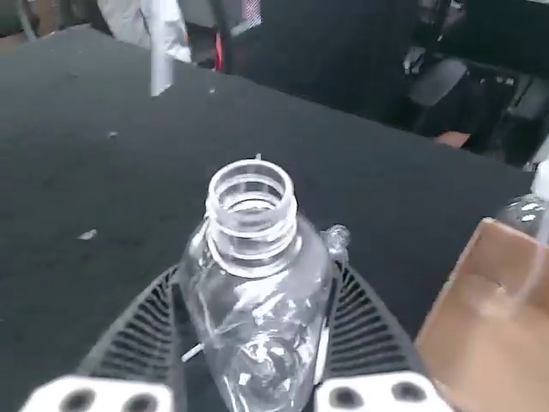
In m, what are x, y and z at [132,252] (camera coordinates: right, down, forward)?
(-0.112, 0.042, 0.317)

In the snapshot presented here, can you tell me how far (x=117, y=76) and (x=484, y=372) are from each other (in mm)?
540

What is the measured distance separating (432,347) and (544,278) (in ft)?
0.327

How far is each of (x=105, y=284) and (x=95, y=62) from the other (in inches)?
16.35

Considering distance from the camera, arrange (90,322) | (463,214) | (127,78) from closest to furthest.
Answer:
(90,322)
(463,214)
(127,78)

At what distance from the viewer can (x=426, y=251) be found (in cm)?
32.5

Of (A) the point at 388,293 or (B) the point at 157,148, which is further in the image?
(B) the point at 157,148

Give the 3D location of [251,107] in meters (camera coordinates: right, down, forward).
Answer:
(-0.023, -0.119, 0.494)

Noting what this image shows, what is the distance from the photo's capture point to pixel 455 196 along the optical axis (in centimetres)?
37.3

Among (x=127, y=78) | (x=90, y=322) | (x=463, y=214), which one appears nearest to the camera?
(x=90, y=322)

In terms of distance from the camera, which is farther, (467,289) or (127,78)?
(127,78)

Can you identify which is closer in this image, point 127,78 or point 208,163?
point 208,163

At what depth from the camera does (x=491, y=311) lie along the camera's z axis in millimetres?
295

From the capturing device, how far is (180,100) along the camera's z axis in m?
0.503

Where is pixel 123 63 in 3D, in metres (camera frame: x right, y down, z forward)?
(-0.217, -0.203, 0.576)

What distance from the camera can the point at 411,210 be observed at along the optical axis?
14.15 inches

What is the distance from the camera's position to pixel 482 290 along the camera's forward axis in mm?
309

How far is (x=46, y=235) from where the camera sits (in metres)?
0.330

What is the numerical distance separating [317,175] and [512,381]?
0.232 metres

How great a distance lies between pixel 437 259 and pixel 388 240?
0.041 m

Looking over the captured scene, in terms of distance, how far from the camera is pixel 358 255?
1.059ft

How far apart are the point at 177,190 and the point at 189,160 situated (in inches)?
1.86

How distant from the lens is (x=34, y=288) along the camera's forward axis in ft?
0.952
